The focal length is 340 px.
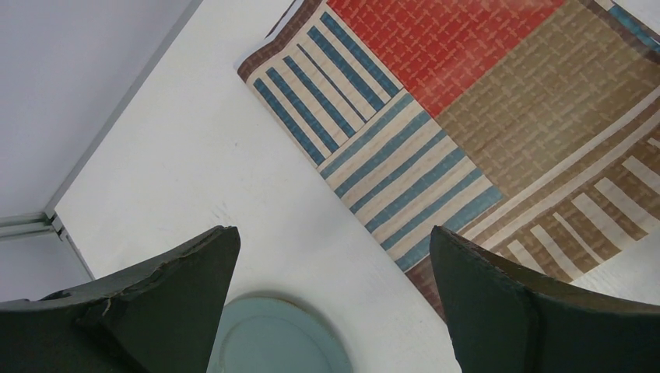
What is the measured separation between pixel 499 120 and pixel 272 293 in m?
0.33

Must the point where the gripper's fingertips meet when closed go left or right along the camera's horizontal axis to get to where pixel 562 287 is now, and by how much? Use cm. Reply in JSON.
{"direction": "right", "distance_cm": 5.6}

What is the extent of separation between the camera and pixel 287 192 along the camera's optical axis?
16.43 inches

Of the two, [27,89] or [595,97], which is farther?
[27,89]

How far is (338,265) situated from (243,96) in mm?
243

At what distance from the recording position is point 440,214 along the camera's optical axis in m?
0.35

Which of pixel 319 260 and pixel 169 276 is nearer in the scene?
pixel 169 276

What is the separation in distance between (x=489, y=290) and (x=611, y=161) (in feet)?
0.97

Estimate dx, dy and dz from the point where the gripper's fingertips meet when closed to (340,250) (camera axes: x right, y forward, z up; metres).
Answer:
(0.008, 0.249, -0.053)

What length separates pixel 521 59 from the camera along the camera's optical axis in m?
0.32

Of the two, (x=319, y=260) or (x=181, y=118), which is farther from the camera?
(x=181, y=118)

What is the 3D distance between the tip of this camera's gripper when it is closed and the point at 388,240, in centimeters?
23.4

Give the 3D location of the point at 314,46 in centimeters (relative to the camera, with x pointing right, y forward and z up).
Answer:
(-2.4, 39.0, 16.6)

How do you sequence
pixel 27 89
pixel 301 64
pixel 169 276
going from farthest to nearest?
1. pixel 27 89
2. pixel 301 64
3. pixel 169 276

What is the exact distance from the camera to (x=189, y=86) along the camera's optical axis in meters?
0.46

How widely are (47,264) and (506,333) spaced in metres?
0.77

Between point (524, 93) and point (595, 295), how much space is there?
0.973ft

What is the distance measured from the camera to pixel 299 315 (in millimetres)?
418

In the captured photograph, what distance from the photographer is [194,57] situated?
454 millimetres

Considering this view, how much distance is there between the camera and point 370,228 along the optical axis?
378 mm

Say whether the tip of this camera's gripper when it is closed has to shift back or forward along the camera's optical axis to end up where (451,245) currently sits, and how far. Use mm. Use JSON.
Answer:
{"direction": "back", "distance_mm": 29}

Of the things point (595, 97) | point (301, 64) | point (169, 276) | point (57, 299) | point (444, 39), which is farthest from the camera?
point (301, 64)

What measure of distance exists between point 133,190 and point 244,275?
0.23 meters

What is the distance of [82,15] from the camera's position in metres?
0.41

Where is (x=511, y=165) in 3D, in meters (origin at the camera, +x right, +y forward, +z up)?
(0.172, 0.326, 0.024)

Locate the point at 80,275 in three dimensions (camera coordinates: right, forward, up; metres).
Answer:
(-0.453, 0.594, -0.153)

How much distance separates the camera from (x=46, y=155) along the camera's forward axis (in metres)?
0.53
